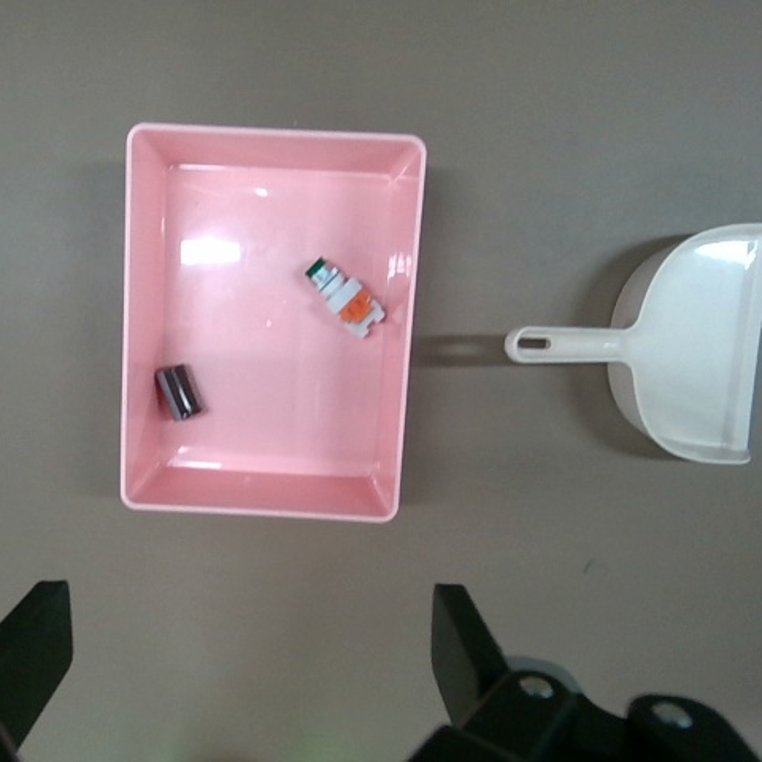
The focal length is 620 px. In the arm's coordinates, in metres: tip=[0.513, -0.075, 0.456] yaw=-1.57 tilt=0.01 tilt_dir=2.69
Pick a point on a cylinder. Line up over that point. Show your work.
Cylinder: pixel (178, 391)
Going straight down, the gripper lands at: (283, 403)
Gap right in the picture ≈ -0.100 m
Gap up in the picture ≈ 0.018 m
Picture right, in the arm's axes = (cos(yaw), sin(yaw)) = (cos(-1.57), sin(-1.57)) = (0.001, -1.000)
Picture up, in the arm's axes = (-sin(yaw), cos(yaw)) = (1.000, 0.001)
Move = gap right × picture right + gap up × picture up = -0.100 × (0.001, -1.000) + 0.018 × (1.000, 0.001) = (0.018, 0.100) m
New position = tip + move = (0.513, -0.075) + (0.018, 0.100) = (0.531, 0.025) m
Length of the move = √(0.018² + 0.100²) = 0.102 m
Lined up to begin with (within 0.02 m)? 0.102 ≥ 0.02, so no
